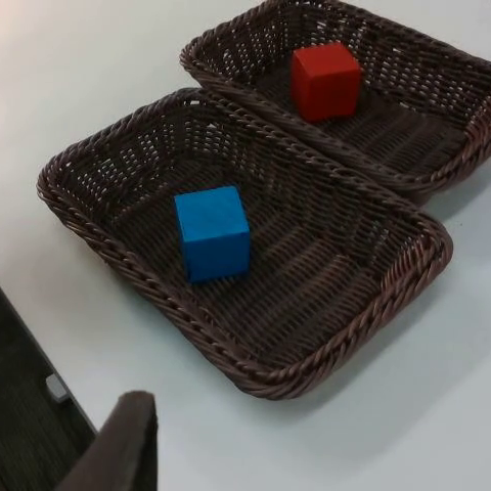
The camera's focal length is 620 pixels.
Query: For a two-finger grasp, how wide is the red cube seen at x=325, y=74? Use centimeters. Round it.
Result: 7cm
